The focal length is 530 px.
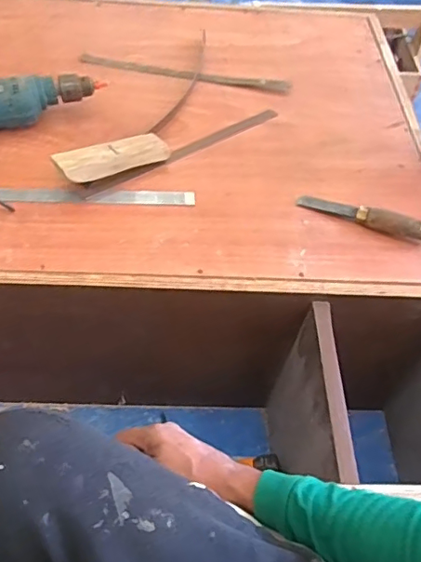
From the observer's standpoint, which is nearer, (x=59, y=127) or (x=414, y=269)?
(x=414, y=269)

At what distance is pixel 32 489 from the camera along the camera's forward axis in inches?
14.50

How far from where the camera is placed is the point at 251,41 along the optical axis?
112.3cm

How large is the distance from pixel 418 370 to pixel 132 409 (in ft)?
1.635

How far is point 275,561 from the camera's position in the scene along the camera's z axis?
0.422 meters

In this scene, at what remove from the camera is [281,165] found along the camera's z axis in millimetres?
895

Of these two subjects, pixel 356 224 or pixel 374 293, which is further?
pixel 356 224

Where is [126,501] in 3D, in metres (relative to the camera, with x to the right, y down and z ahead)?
(-0.066, 0.174, 0.390)

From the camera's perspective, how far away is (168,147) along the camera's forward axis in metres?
0.888

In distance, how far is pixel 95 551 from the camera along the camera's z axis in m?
0.368

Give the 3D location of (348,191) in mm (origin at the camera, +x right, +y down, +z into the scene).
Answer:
(214, -132, 872)

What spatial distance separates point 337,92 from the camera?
104.9 centimetres

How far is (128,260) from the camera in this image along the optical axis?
28.85 inches

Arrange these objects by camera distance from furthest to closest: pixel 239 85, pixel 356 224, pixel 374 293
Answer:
pixel 239 85, pixel 356 224, pixel 374 293

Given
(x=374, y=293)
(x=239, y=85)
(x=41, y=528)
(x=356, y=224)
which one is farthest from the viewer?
(x=239, y=85)

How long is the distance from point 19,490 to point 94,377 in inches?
21.42

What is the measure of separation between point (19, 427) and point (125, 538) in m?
0.120

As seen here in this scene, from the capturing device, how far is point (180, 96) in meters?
0.976

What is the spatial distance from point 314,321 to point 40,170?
47.2cm

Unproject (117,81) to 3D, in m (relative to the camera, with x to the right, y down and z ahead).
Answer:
(-0.175, -0.357, 1.033)

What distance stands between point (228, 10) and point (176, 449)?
0.976 meters

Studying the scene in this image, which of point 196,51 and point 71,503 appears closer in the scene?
point 71,503

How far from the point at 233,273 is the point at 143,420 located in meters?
0.359
